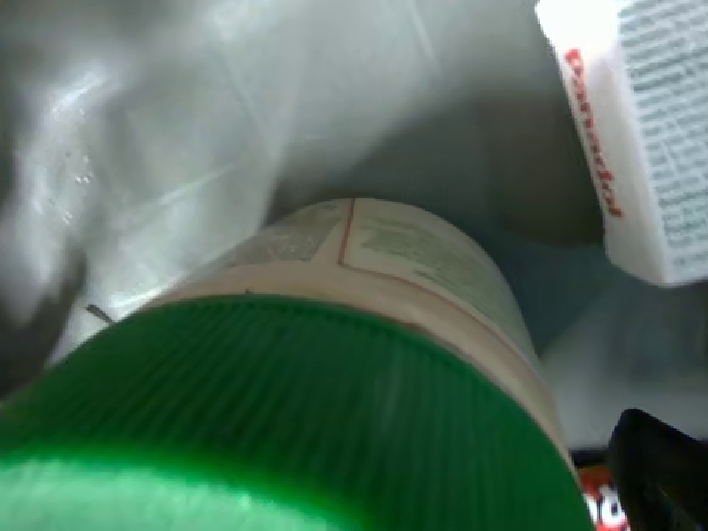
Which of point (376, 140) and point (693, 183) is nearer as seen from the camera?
point (693, 183)

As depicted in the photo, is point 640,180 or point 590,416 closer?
point 640,180

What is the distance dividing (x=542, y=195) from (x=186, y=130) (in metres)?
0.076

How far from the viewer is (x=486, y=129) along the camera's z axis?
9.3 centimetres

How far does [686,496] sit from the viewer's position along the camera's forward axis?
2.81 inches

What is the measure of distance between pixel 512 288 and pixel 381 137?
42mm

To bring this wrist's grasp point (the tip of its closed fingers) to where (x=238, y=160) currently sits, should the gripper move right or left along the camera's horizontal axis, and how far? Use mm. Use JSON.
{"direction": "left", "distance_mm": 29}

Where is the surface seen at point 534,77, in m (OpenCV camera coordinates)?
(0.034, -0.036, 0.089)

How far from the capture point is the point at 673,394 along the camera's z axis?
0.334 feet

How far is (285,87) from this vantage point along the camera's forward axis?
9.8 cm

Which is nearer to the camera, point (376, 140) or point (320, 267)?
point (320, 267)

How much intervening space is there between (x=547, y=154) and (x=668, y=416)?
0.066m

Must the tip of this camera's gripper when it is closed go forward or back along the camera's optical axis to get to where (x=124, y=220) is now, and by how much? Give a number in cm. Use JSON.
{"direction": "forward", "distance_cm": 1.8}

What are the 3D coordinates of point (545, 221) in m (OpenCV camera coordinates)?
(0.039, -0.009, 0.097)

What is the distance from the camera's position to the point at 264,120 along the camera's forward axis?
0.330 feet

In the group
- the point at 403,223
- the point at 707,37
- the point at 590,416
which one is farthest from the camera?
the point at 590,416

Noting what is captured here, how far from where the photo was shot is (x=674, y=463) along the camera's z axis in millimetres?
74

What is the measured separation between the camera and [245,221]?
0.108m

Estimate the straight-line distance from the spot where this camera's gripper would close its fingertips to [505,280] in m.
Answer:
0.042

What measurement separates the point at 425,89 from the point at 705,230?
0.054 meters

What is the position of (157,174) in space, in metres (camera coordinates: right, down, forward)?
(-0.044, -0.020, 0.108)

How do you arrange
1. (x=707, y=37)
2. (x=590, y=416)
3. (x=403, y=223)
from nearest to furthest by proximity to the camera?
(x=707, y=37), (x=403, y=223), (x=590, y=416)

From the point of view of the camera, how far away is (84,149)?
108 mm

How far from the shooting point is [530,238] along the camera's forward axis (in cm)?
9.8

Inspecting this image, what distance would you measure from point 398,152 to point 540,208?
3.1cm

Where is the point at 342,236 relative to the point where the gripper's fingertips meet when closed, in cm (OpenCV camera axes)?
(-0.6, -3.8, -1.8)

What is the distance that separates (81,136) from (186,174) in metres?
0.024
